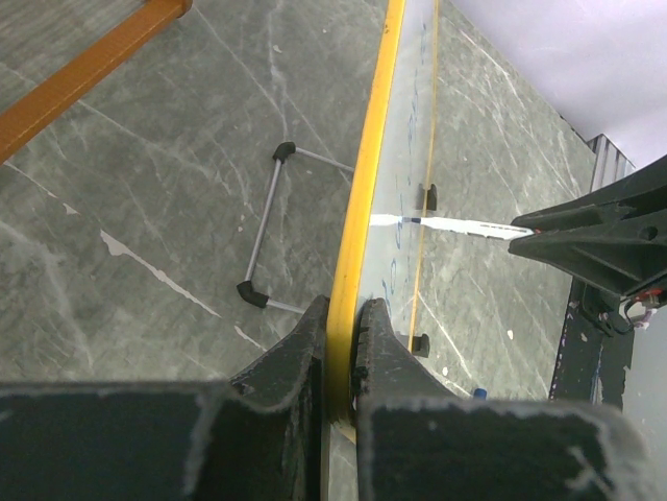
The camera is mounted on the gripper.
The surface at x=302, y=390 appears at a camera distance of 7.5 cm.
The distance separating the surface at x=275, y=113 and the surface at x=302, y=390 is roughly 38.2 cm.
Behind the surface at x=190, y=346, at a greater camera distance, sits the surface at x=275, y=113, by 10.3 cm.
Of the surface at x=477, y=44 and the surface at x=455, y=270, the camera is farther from the surface at x=477, y=44.
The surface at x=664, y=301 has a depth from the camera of 25.7 cm.
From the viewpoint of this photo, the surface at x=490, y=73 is 64.1 cm away.
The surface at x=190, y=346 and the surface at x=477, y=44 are 59.0 cm apart.
